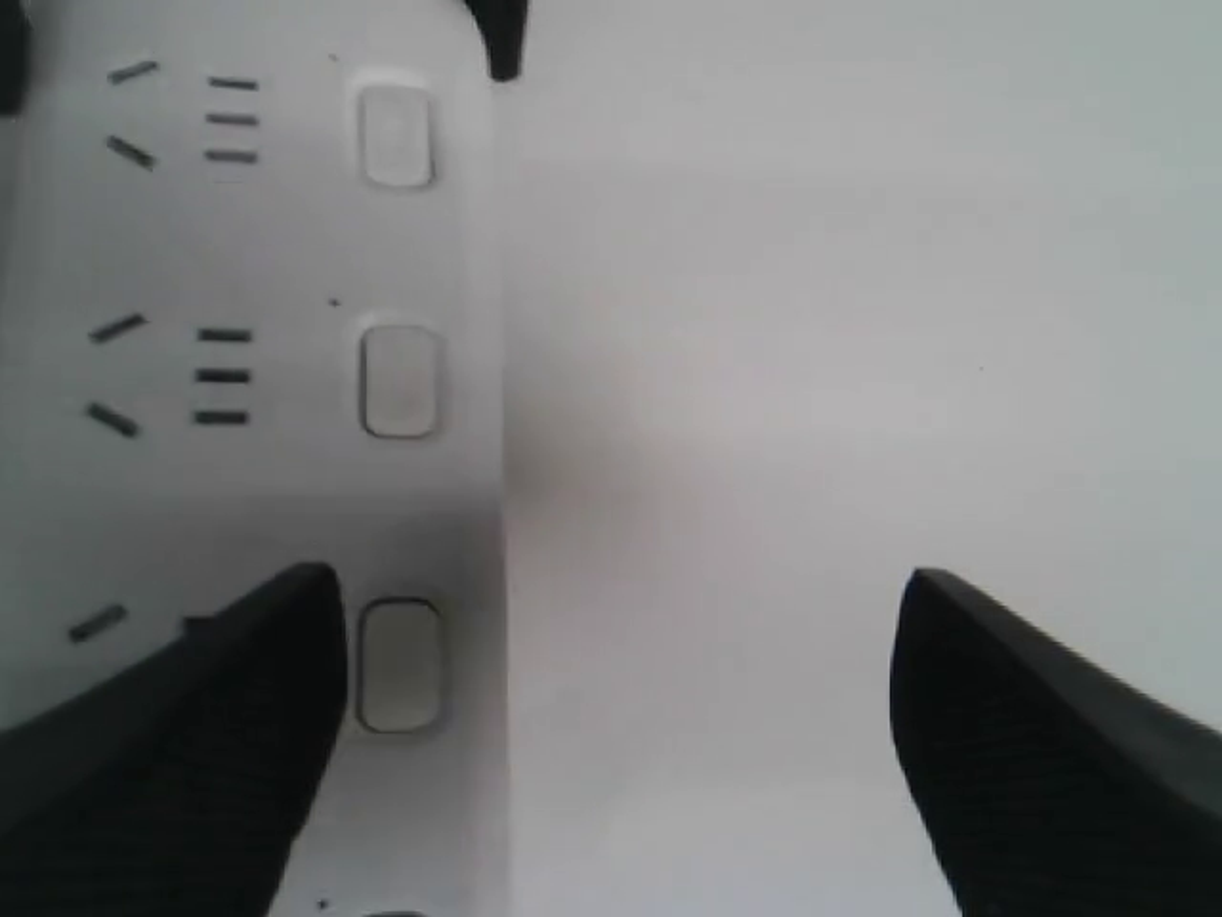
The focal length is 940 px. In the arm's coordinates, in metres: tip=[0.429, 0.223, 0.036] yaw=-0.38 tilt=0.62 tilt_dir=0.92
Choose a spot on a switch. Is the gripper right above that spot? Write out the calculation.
Switch: pixel (401, 367)
Going straight down, the gripper lands at: (559, 674)
Offset right in the picture ≈ -0.030 m
Offset up in the picture ≈ 0.046 m
Picture right, in the arm's axes = (cos(yaw), sin(yaw)) = (cos(-0.38), sin(-0.38)) = (0.929, -0.371)
Picture up, in the arm's axes = (-sin(yaw), cos(yaw)) = (0.371, 0.929)
Move = offset right × picture right + offset up × picture up = -0.030 × (0.929, -0.371) + 0.046 × (0.371, 0.929) = (-0.011, 0.054) m
Target = tip + move = (0.429, 0.223) + (-0.011, 0.054) = (0.418, 0.277) m
Distance to move = √((-0.011)² + 0.054²) = 0.055 m
Lined up (within 0.02 m)? 0.055 ≥ 0.02, so no
